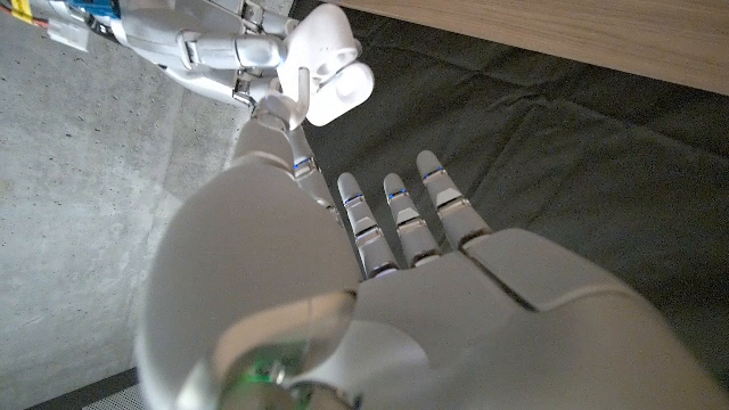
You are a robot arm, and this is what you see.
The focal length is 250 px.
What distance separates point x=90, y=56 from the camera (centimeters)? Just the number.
61.2
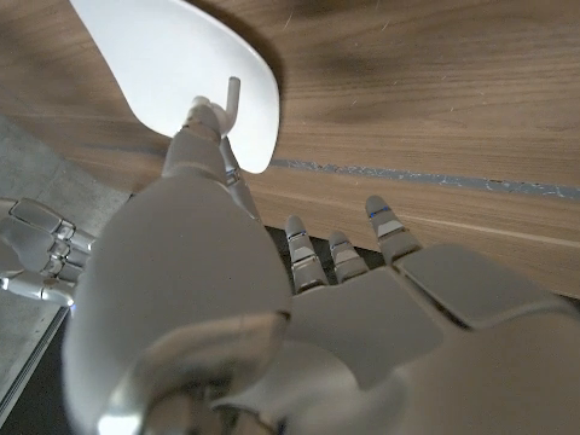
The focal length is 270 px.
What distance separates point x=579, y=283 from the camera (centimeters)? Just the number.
39.0
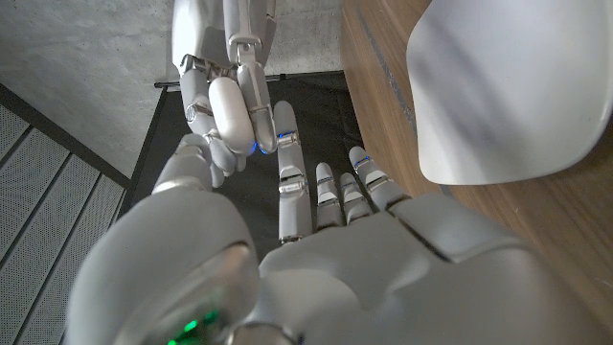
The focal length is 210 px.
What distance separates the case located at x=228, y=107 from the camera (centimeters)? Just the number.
14.9
